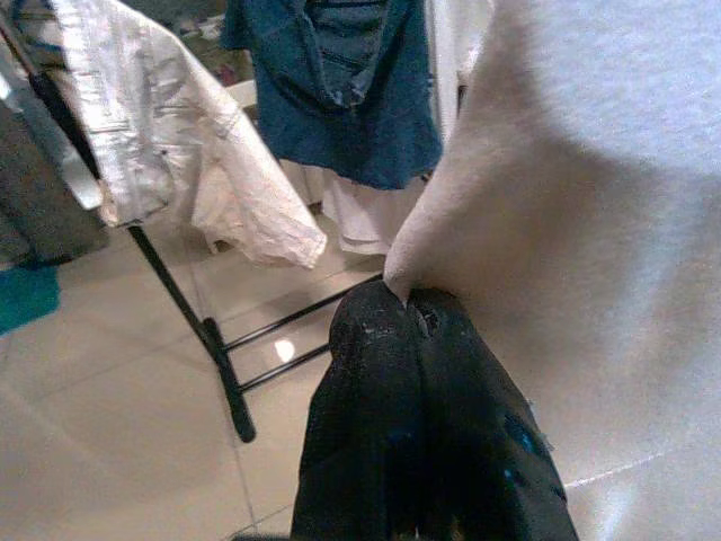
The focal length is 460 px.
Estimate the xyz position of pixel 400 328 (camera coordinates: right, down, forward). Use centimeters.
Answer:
(0.5, 0.9, 7.0)

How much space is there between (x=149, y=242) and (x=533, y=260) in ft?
2.745

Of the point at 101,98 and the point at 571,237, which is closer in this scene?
the point at 571,237

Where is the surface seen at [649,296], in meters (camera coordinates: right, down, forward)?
(0.052, 0.005, 0.083)

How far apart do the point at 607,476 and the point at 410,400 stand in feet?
0.272

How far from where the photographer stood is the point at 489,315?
3.43 inches

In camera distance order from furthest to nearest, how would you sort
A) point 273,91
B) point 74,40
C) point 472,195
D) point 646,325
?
point 273,91, point 74,40, point 646,325, point 472,195

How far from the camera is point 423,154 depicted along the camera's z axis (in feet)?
2.750

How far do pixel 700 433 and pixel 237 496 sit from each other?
92.0 centimetres

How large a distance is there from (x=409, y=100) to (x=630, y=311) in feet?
2.498

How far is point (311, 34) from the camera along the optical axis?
2.323 ft

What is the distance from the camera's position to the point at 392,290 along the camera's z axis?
7.9 cm

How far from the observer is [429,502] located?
61 millimetres

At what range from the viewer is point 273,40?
767 mm

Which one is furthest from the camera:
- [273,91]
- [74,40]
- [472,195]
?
[273,91]

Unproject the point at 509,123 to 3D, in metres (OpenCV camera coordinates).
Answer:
(0.020, -0.020, 0.062)

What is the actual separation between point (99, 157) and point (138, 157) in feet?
0.166

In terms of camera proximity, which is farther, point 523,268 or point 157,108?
point 157,108

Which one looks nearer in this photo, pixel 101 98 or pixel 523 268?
pixel 523 268

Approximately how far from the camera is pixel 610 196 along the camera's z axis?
66 millimetres

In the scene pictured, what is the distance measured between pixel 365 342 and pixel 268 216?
0.643m

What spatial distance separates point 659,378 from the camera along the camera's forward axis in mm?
98

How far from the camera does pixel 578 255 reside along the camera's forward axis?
0.250 feet
